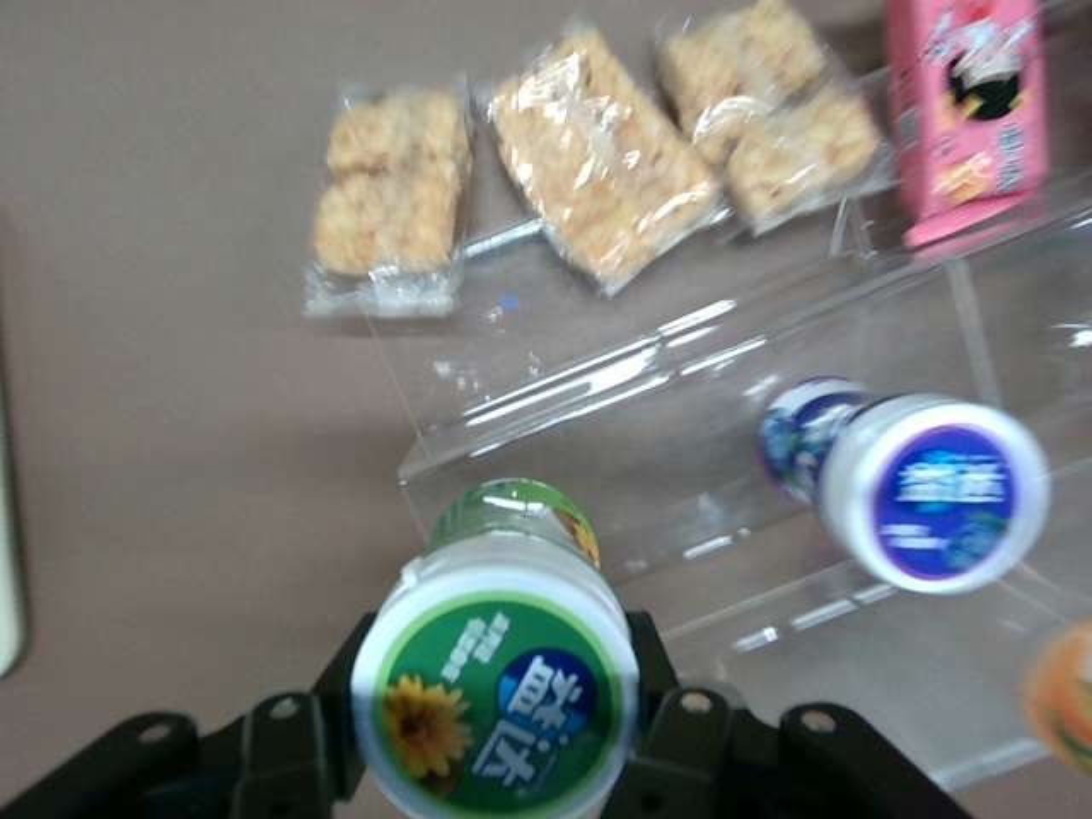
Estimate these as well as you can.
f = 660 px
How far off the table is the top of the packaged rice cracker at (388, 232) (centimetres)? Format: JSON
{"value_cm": 5.3}
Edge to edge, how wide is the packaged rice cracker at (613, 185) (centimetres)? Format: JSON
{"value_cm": 6.8}
